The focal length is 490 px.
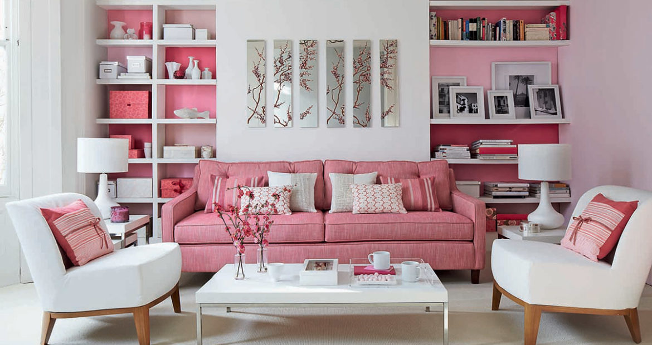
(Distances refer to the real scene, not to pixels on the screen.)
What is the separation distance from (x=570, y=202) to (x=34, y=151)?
16.0 feet

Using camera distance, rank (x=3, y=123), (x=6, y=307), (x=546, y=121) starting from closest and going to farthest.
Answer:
(x=6, y=307) → (x=3, y=123) → (x=546, y=121)

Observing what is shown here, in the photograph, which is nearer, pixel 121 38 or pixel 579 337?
pixel 579 337

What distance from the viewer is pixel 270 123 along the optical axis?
479 centimetres

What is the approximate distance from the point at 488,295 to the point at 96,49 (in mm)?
4204

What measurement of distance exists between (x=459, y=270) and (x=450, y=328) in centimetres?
138

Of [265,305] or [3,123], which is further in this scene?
[3,123]

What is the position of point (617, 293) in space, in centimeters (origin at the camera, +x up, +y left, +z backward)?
(-61, -147, -245)

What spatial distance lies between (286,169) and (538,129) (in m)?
2.71

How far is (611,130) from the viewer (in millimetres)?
4090

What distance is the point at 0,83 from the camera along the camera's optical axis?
12.2ft

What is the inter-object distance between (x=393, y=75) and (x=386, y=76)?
0.07m

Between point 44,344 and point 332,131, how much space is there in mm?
3040

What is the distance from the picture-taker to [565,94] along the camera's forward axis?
16.0ft

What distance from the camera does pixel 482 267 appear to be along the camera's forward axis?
11.9 ft

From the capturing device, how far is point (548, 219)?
11.9 ft

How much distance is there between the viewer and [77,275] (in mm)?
2432

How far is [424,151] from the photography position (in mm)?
4809

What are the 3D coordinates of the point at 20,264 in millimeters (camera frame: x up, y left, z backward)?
(-719, 2379, -3791)

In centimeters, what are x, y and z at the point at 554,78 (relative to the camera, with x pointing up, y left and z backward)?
(97, -236, -503)

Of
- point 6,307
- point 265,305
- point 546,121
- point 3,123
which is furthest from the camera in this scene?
point 546,121

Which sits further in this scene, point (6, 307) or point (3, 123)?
point (3, 123)

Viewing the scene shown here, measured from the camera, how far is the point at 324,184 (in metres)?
4.29
